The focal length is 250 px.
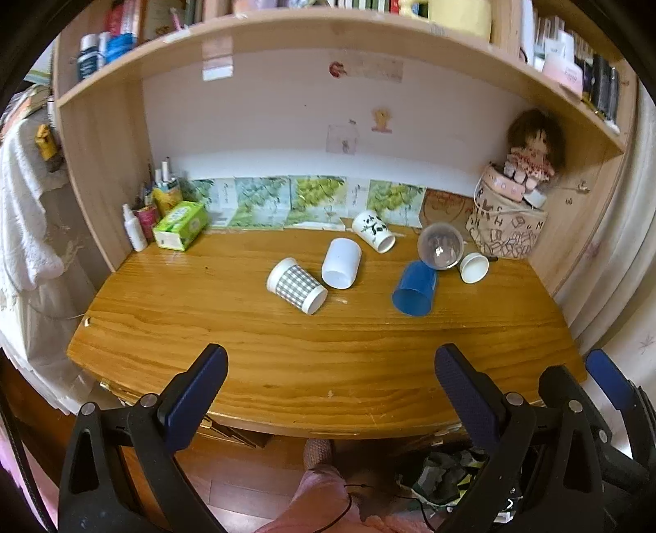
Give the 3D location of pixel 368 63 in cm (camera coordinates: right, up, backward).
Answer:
(8.8, 46.7, -40.8)

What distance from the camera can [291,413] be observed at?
299mm

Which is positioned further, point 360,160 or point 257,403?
point 360,160

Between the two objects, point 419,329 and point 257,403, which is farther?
point 419,329

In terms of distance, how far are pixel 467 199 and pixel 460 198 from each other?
2.2 centimetres

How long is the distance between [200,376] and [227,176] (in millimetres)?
651

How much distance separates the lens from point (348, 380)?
341 millimetres

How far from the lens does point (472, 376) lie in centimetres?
8.2

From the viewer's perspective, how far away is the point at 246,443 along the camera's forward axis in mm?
642

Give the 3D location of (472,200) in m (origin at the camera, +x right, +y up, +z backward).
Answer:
(0.419, 0.214, -0.626)

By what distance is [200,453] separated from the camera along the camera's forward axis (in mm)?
762

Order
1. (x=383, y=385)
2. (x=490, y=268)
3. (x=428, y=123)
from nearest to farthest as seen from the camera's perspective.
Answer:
(x=383, y=385) < (x=428, y=123) < (x=490, y=268)

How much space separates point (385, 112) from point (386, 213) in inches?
11.11

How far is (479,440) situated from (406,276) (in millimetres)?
395

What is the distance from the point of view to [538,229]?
0.500 meters

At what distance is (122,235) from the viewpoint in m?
0.480

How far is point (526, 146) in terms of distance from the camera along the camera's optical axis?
43.2cm
